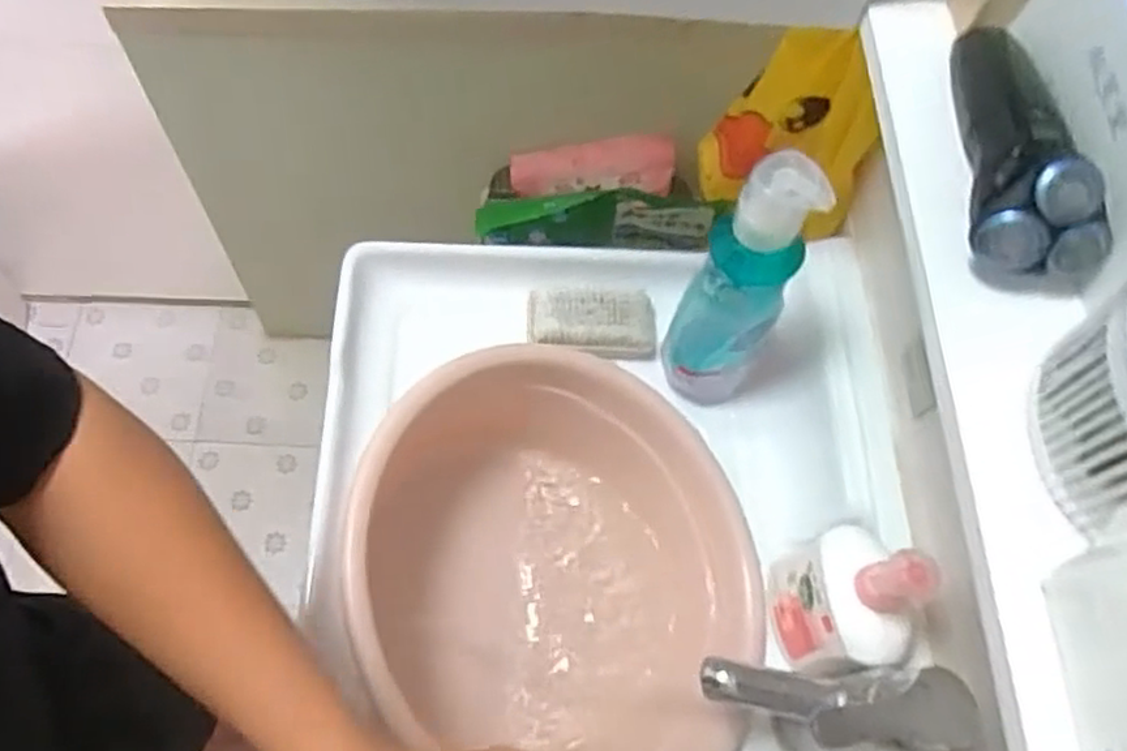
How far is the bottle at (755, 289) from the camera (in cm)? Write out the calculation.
Edge pixels: (804, 154), (682, 397)
Actual span: about 21.3 cm
Apparent span = sqrt((804 - 682)^2 + (397 - 154)^2) = 272 px
Focal length: about 840 px
Distance from the camera = focal length * actual span / apparent span = 840 * 21.3 / 272 = 65.8 cm
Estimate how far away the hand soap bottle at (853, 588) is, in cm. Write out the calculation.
Edge pixels: (766, 587), (937, 587)
Actual span: about 12.4 cm
Apparent span = 937 - 766 = 171 px
Distance from the camera = focal length * actual span / apparent span = 840 * 12.4 / 171 = 60.9 cm
